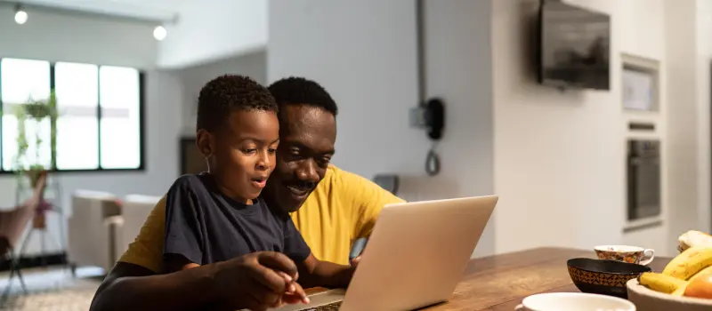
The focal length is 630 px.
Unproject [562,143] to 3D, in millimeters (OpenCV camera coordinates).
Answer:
(1168, -68, 3590)

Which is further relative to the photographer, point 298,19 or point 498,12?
point 298,19

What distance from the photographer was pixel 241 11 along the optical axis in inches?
242

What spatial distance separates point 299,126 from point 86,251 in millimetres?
5082

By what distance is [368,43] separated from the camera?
364 cm

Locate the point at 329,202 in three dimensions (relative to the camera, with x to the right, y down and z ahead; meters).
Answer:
(-0.07, 0.12, 1.63)

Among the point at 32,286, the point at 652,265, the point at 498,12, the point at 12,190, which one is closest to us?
the point at 652,265

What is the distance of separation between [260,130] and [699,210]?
174 inches

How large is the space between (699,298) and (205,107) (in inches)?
33.0

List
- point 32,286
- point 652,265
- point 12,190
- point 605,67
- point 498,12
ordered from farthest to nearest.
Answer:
point 12,190 → point 32,286 → point 605,67 → point 498,12 → point 652,265

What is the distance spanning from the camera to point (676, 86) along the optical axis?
4.64 meters

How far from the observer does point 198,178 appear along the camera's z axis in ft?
3.53

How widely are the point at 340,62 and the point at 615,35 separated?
1817 millimetres

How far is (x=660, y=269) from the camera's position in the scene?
1568mm

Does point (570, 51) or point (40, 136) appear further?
point (40, 136)

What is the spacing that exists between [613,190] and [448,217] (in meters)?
3.39

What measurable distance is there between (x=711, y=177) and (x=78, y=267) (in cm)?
590

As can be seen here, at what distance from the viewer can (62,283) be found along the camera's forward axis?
572 centimetres

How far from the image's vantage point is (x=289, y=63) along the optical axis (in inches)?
163

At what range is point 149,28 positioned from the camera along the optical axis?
25.8 ft

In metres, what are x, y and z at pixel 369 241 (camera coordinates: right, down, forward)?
(0.02, 0.12, 0.91)

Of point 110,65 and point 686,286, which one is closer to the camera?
point 686,286

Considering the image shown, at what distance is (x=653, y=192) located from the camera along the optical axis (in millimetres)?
4500
